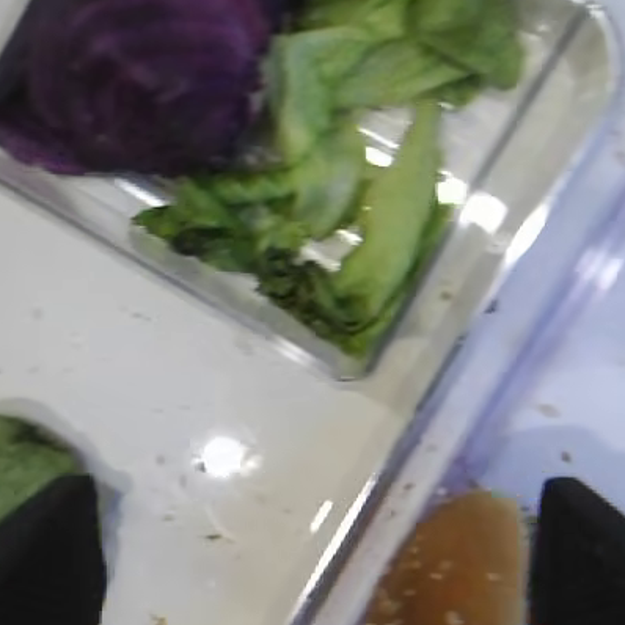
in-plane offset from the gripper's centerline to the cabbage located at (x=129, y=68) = 5.8 cm left / 6.0 cm up.
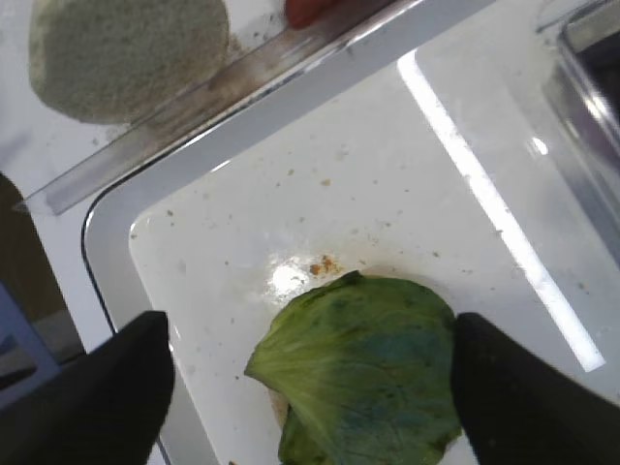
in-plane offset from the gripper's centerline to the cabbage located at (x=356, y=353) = 1.9 cm right / 5.1 cm down.
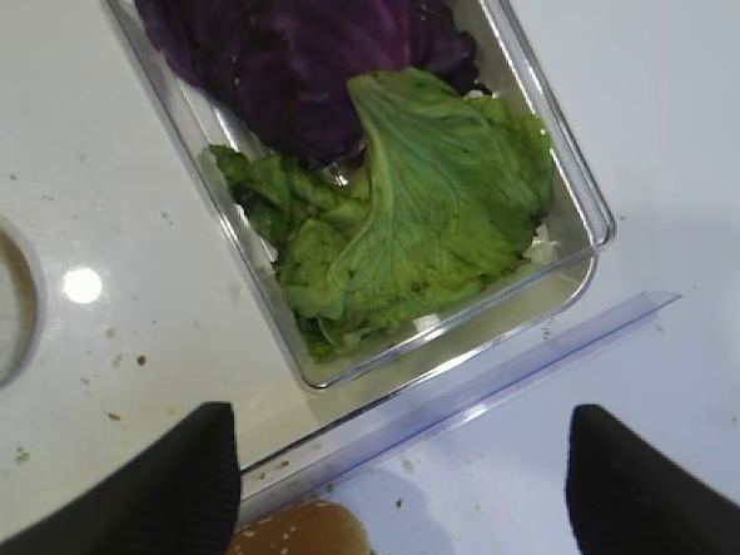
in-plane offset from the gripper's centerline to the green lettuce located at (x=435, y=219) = 1.4 cm right / 0.5 cm up.
